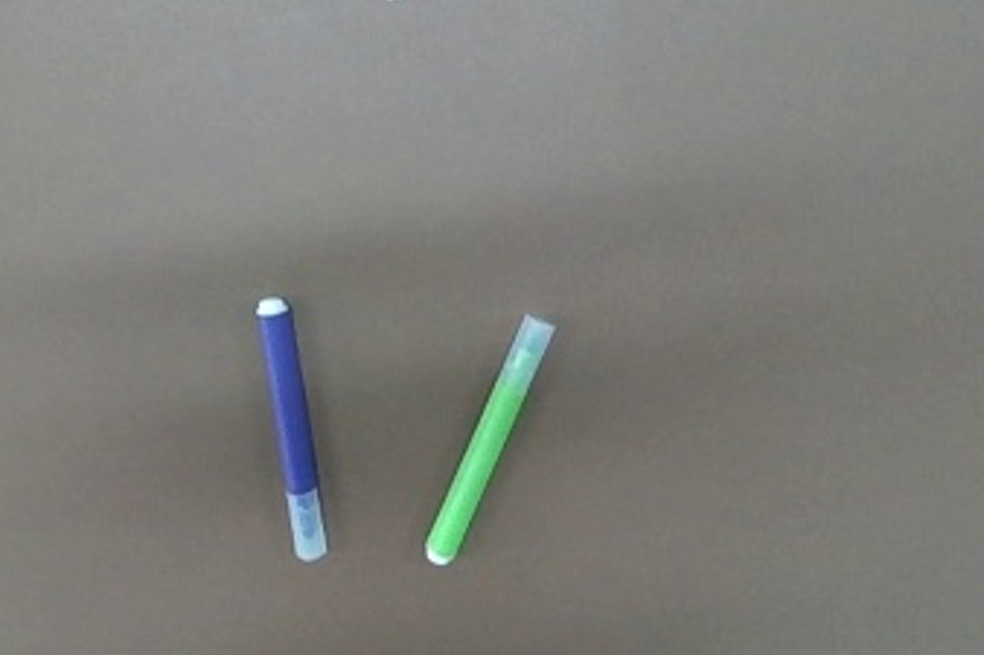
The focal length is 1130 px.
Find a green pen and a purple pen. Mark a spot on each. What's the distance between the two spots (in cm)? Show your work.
Green pen: at (493, 438), depth ≈ 54.6 cm
Purple pen: at (292, 429), depth ≈ 55.3 cm
Offset in the image plane ≈ 9.7 cm
Depth offset = 55.3 − 54.6 = 0.7 cm
Distance = √(offset in the image plane² + depth offset²) = √(9.7² + 0.7²) = 9.7 cm
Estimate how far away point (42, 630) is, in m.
0.591
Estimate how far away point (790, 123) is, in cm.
51.7
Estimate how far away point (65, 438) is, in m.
0.568
